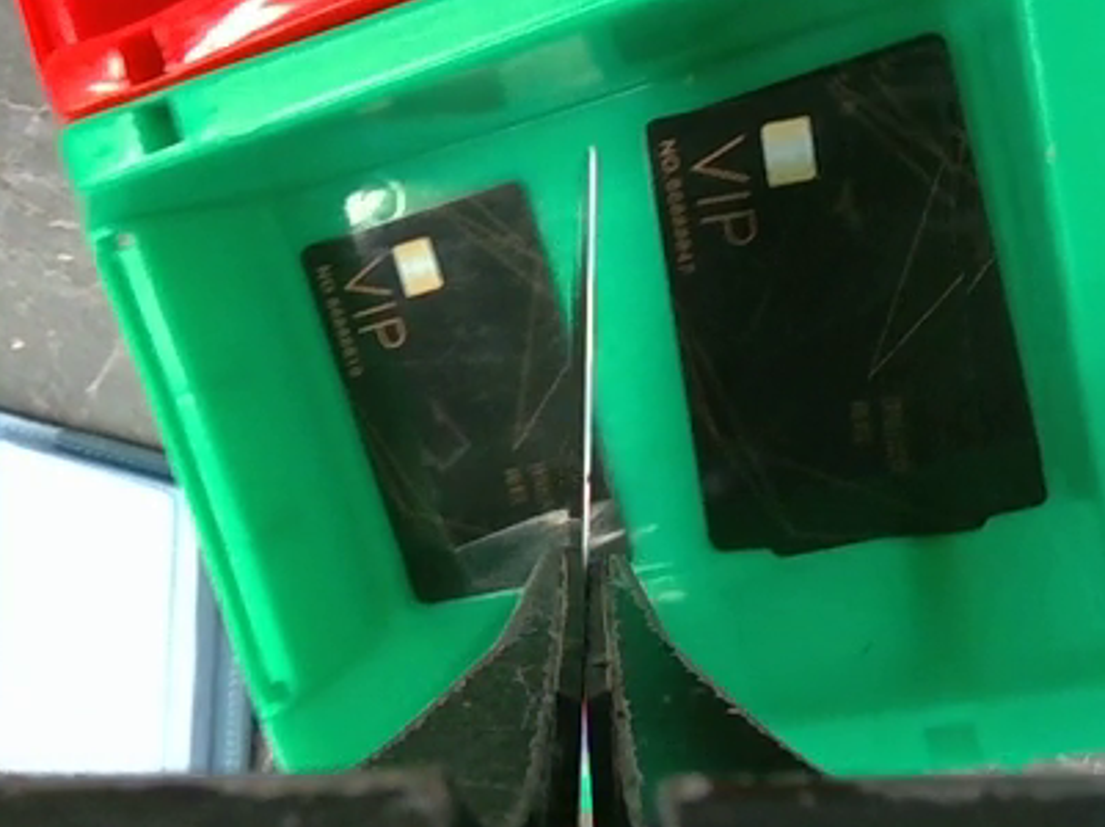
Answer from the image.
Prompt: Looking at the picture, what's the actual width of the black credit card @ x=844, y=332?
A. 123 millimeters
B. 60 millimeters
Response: B

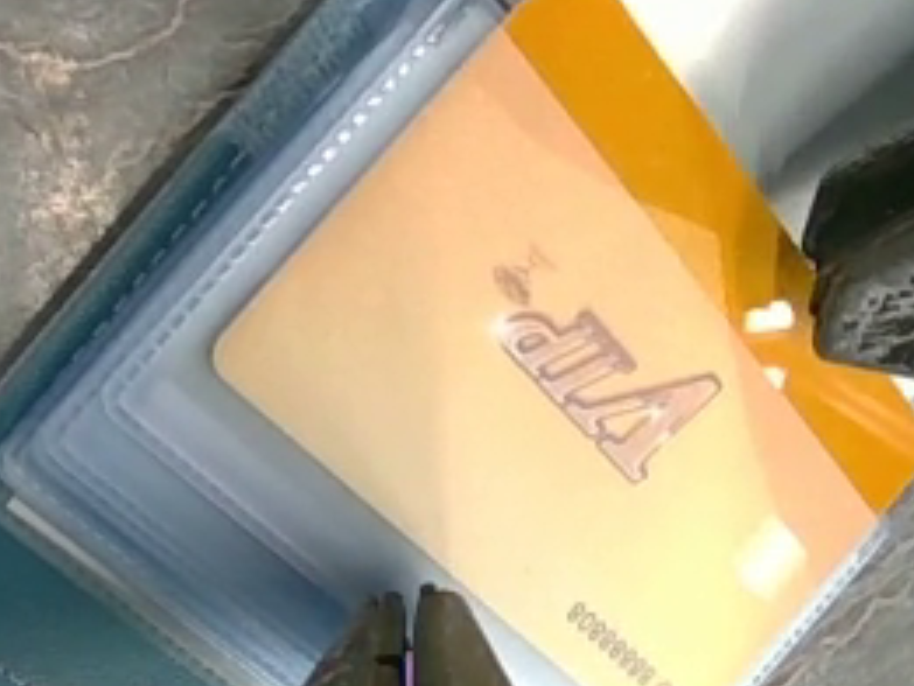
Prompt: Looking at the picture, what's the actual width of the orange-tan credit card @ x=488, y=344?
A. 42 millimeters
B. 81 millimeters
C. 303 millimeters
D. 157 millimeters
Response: A

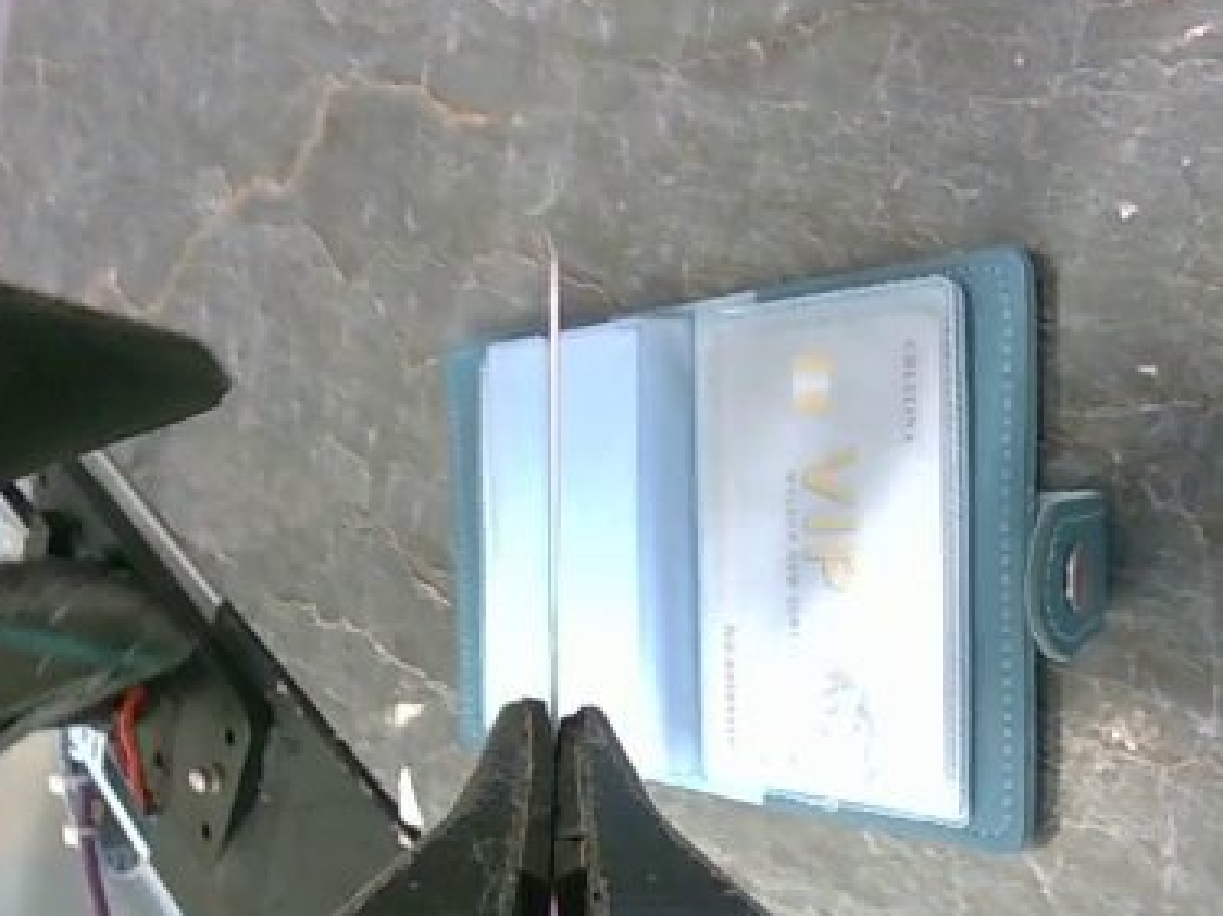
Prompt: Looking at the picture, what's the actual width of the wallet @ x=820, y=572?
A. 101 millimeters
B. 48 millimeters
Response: A

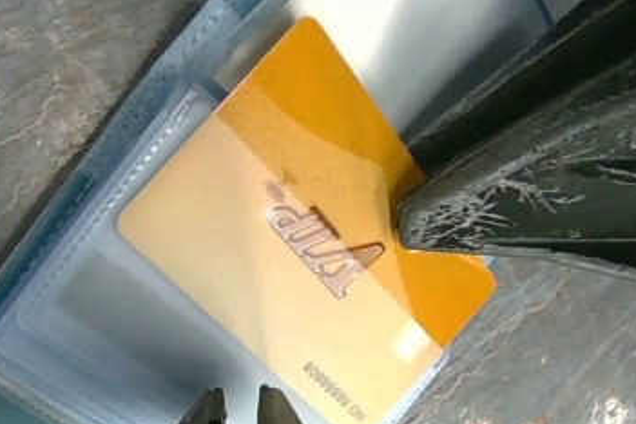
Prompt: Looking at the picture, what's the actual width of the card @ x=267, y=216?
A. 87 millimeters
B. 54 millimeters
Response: B

